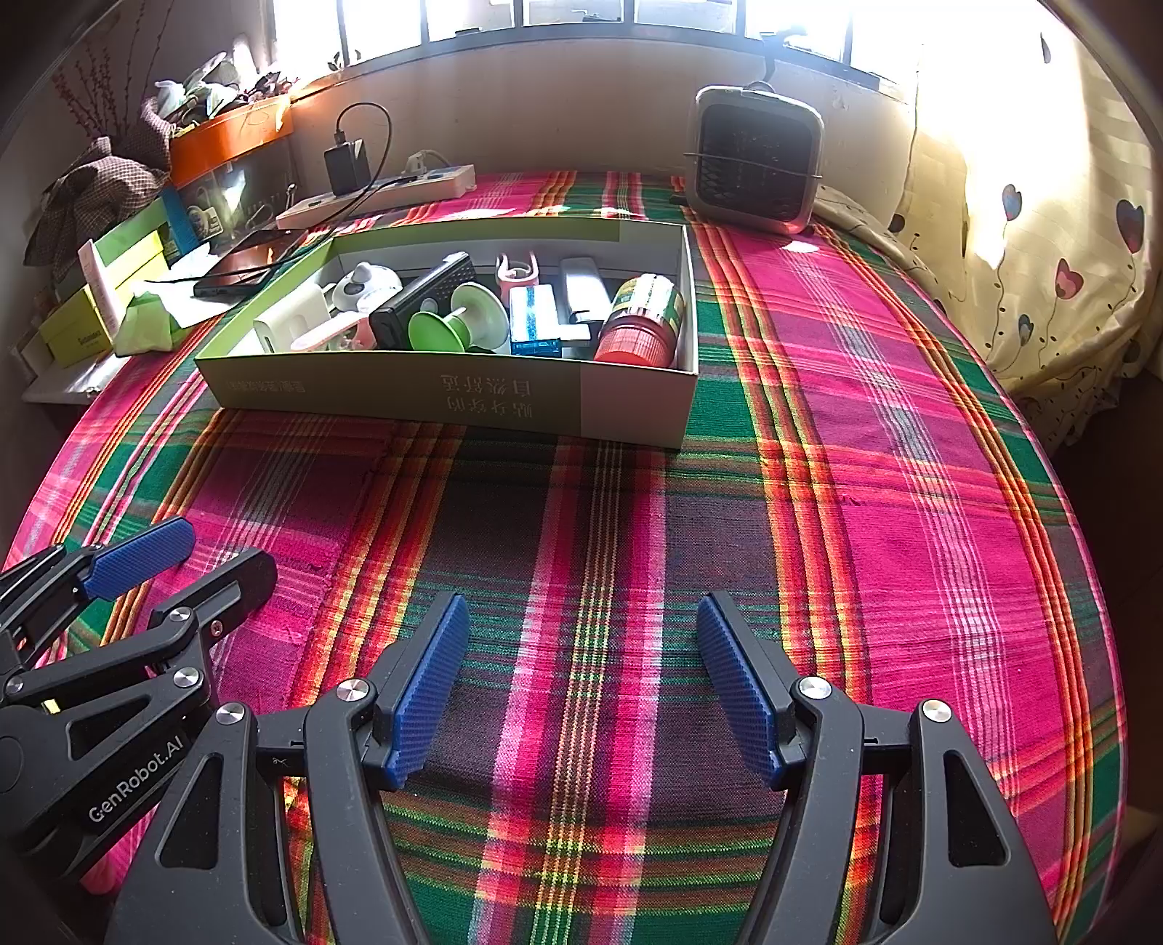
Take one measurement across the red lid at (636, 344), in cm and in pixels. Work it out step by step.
Physical span: about 2.8 cm
Endpoints: (600, 340), (674, 349)
Span in pixels = sqrt((674 - 600)^2 + (349 - 340)^2) = 75 px
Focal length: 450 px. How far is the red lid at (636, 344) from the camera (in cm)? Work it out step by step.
Distance from the camera = focal length * physical span / span in pixels = 450 * 2.8 / 75 = 16.8 cm
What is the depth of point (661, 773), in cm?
9.6
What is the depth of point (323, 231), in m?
0.38
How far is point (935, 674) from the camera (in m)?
0.10
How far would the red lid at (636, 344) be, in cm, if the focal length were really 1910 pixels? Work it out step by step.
Distance from the camera = focal length * physical span / span in pixels = 1910 * 2.8 / 75 = 71.3 cm
